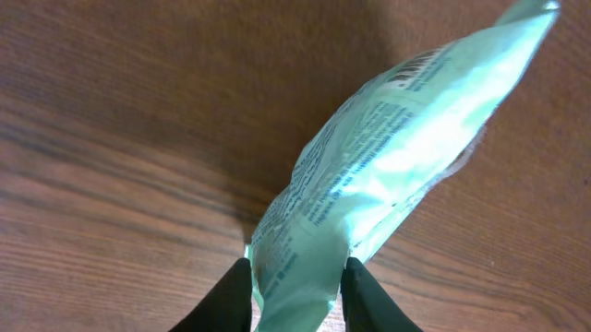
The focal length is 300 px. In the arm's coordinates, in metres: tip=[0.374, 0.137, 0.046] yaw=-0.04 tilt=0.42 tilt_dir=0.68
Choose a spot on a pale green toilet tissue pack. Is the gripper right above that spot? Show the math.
Pale green toilet tissue pack: at (382, 151)
Where the gripper would land: (292, 274)
Gap right in the picture ≈ 0.023 m
Gap up in the picture ≈ 0.039 m
Picture right, in the arm's axes = (cos(yaw), sin(yaw)) = (cos(-0.04), sin(-0.04)) = (0.999, -0.040)
Picture up, in the arm's axes = (-sin(yaw), cos(yaw)) = (0.040, 0.999)
Move = gap right × picture right + gap up × picture up = 0.023 × (0.999, -0.040) + 0.039 × (0.040, 0.999) = (0.025, 0.038) m
Goal = tip + move = (0.374, 0.137) + (0.025, 0.038) = (0.399, 0.175) m
Distance to move = √(0.025² + 0.038²) = 0.045 m
Lined up (within 0.02 m)? 0.045 ≥ 0.02, so no
